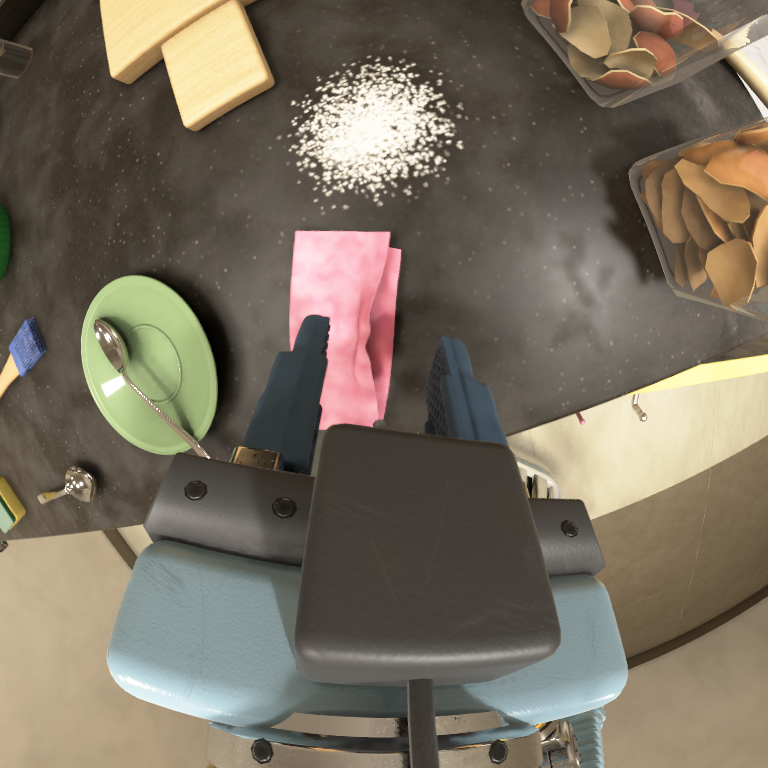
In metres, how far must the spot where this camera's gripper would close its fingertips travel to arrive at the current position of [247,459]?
0.086

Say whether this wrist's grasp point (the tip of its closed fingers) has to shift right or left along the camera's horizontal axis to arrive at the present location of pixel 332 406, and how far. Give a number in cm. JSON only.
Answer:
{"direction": "left", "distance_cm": 2.9}

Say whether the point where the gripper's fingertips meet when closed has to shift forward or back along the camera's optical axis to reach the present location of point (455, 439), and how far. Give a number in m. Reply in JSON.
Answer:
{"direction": "back", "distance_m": 0.100}

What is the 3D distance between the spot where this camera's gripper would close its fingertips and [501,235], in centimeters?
9.9

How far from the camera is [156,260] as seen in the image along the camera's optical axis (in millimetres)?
210

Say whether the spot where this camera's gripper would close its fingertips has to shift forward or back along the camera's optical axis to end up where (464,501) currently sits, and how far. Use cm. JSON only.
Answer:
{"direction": "back", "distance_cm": 10.9}

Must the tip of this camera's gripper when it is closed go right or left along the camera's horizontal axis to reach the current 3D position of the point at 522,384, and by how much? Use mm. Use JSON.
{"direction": "right", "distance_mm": 84}

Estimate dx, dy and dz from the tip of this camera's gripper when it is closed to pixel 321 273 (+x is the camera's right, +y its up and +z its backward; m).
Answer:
(-0.033, 0.048, -0.041)

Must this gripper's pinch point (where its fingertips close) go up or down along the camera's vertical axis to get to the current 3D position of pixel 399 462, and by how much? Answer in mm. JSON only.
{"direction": "down", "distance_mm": 24}

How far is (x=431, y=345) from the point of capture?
21.2 centimetres

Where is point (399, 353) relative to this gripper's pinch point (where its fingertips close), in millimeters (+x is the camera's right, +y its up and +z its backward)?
(10, 5, -58)

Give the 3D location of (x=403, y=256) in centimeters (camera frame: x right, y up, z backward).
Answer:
(1.1, 6.9, -19.7)

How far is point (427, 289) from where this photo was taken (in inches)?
7.95

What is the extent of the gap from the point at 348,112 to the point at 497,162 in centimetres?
8.7

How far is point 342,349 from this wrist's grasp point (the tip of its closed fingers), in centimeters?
6.1

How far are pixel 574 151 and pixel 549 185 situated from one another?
1.10 inches

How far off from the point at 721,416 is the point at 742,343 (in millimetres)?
1266

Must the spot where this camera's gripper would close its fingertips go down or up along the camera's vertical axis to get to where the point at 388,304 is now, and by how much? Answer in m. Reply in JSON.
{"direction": "up", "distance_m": 0.031}

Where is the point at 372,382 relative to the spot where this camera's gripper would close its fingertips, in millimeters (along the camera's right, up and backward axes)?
(-5, -12, -51)

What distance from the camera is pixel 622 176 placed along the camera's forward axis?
165mm
